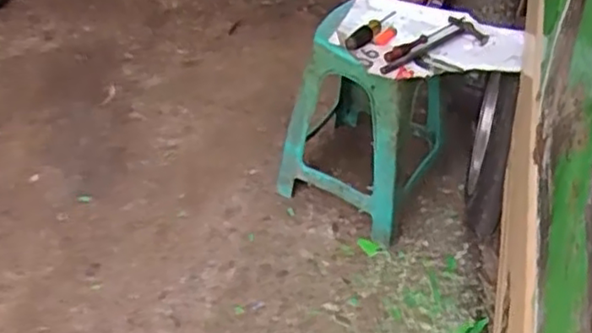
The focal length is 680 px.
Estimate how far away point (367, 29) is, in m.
1.426
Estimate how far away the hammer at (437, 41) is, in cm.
141.0
